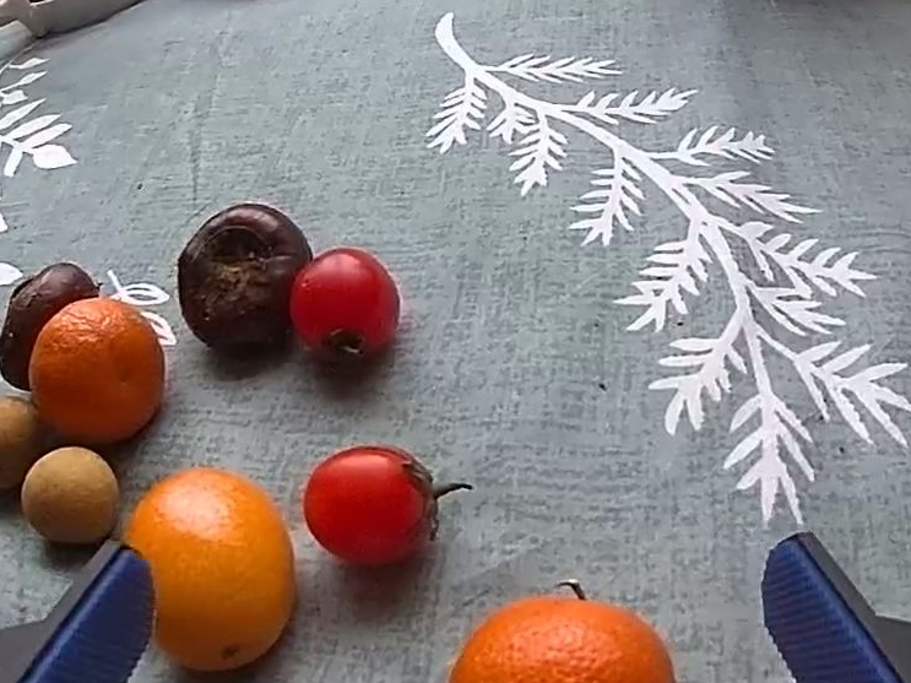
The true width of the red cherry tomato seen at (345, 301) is 2.8 centimetres.
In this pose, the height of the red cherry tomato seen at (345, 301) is 2.1 centimetres.
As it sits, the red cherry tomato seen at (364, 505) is 2.0 centimetres tall.
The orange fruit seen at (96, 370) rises 3.2 centimetres from the work surface.
